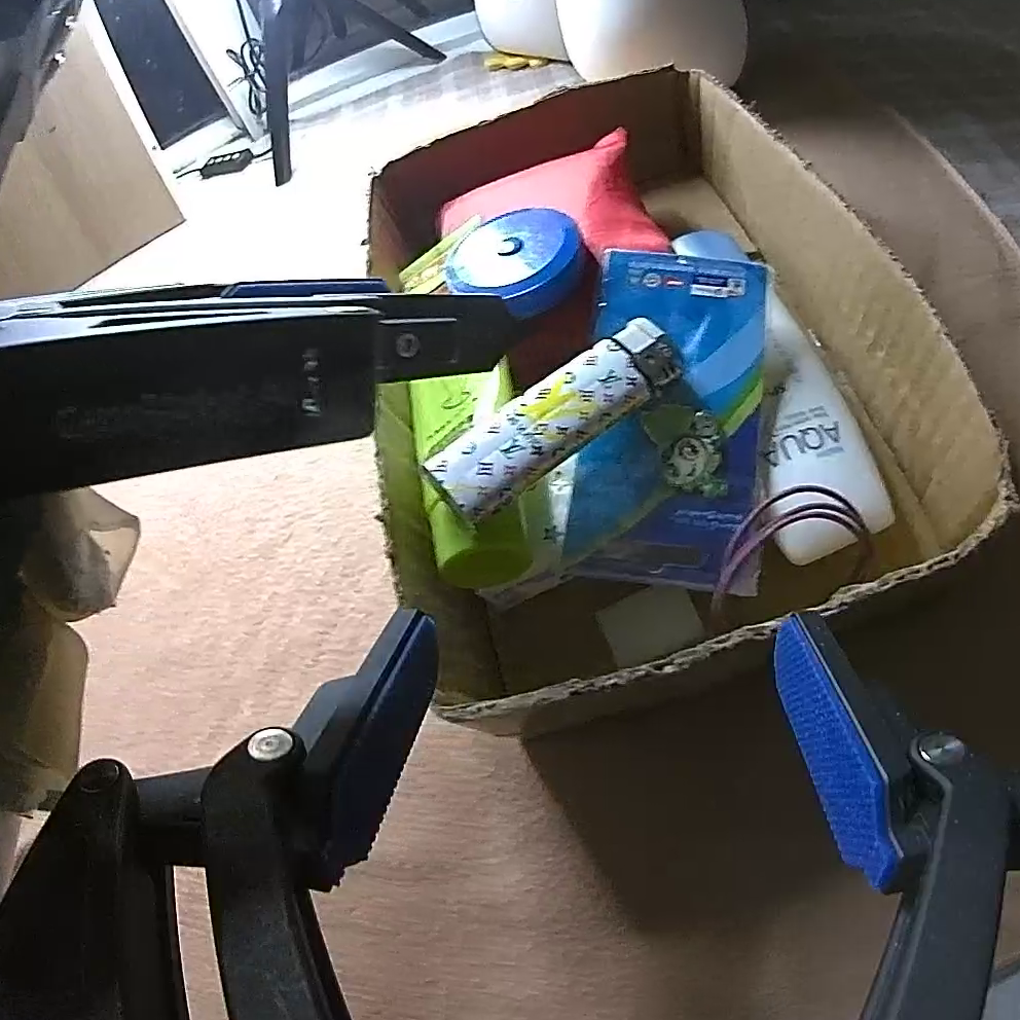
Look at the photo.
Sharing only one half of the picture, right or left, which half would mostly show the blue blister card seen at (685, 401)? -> right
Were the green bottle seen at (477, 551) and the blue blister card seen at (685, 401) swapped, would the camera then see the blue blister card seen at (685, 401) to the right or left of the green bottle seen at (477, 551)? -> left
